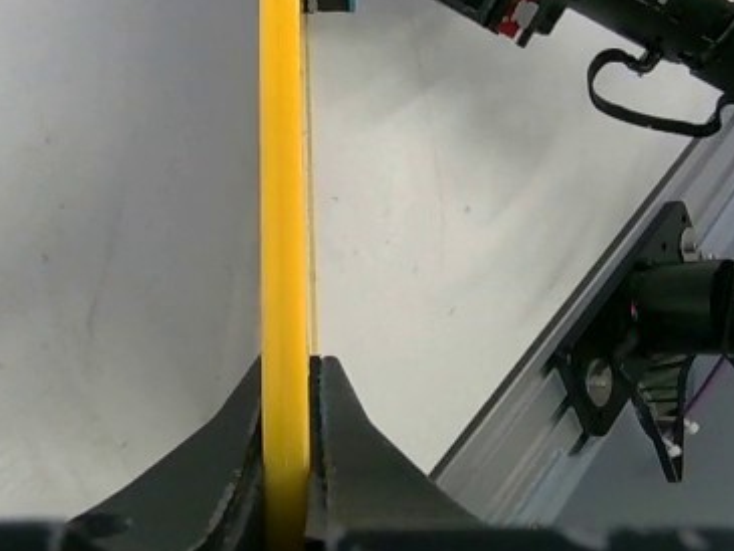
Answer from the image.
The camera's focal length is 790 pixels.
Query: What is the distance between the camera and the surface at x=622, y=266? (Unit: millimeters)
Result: 532 mm
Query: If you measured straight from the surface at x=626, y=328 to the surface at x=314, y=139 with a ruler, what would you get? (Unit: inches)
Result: 10.5 in
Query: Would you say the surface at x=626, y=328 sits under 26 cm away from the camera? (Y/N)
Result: N
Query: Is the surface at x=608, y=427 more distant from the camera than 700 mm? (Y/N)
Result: N
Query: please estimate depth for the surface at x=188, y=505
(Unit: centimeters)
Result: 8.0 cm
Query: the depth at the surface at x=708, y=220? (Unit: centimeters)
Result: 64.2 cm
